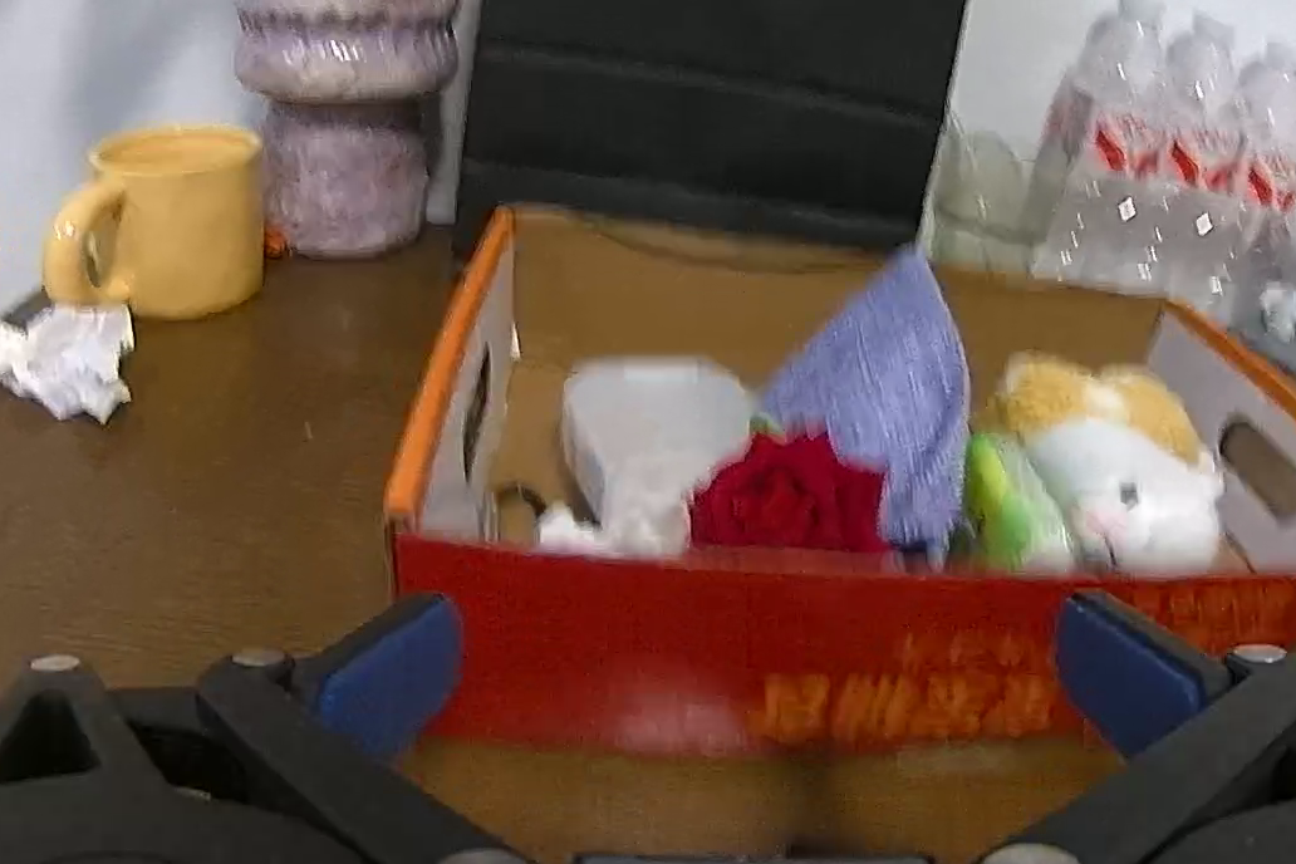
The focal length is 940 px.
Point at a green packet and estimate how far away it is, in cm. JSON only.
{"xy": [1005, 509], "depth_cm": 27.9}
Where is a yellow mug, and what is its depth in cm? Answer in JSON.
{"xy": [176, 220], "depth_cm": 38.0}
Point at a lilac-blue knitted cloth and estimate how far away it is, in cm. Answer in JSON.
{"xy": [892, 383], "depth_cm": 30.4}
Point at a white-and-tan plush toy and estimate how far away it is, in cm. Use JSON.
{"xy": [1112, 465], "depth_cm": 30.9}
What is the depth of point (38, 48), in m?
0.515
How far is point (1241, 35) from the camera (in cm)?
58.9
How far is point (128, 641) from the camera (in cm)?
22.1
